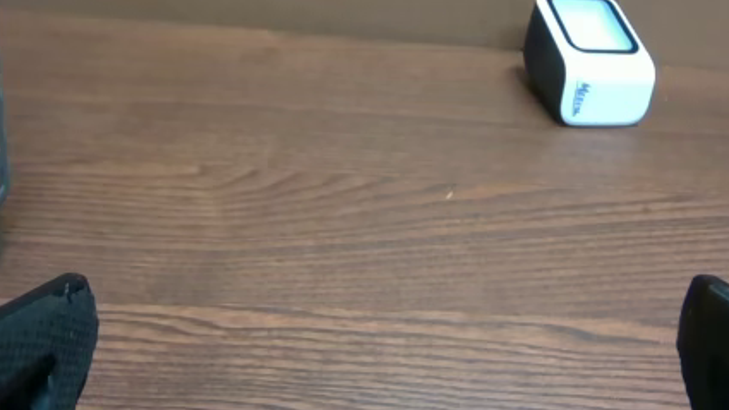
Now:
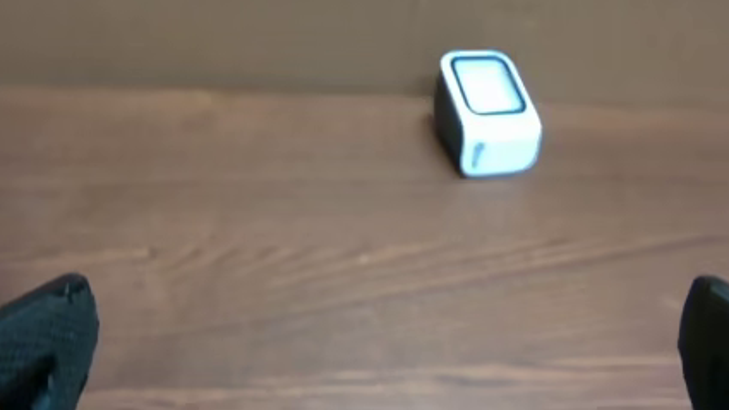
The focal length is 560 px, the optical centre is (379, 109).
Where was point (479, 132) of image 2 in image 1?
[583, 71]
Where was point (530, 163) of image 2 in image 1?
[642, 116]
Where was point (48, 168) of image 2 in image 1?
[98, 86]
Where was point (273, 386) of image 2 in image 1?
[342, 318]
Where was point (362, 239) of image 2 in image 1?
[446, 175]
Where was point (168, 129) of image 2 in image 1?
[228, 61]
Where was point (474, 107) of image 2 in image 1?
[577, 43]
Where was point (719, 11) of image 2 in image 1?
out of view
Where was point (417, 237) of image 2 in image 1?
[512, 178]
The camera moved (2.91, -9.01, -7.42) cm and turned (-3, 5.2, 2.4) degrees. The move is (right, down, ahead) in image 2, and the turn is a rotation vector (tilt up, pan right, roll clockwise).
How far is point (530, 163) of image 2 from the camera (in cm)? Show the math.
Same point in image 1: (642, 116)
Lens distortion: small
With the camera's turn undone = (642, 116) rotated by (3, -5.2, -2.4) degrees = (582, 77)
Parallax in y = 77 - 163 = -86 px
Pixels from centre = 77 - 109 = -32 px
Depth = (focal length * move down - pixels from centre * move ahead) / parallax = (560 * (-9.01) - (-32) * (-7.42)) / (-86) = (-5045.6 - 237.44) / (-86) = -5283.04 / (-86) = 61.4 cm
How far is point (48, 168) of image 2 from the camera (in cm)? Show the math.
Same point in image 1: (98, 86)
Lens distortion: small
With the camera's turn undone = (98, 86) rotated by (3, -5.2, -2.4) degrees = (29, 68)
Parallax in y = 68 - 168 = -100 px
Pixels from centre = 68 - 109 = -41 px
Depth = (focal length * move down - pixels from centre * move ahead) / parallax = (560 * (-9.01) - (-41) * (-7.42)) / (-100) = (-5045.6 - 304.22) / (-100) = -5349.82 / (-100) = 53.5 cm
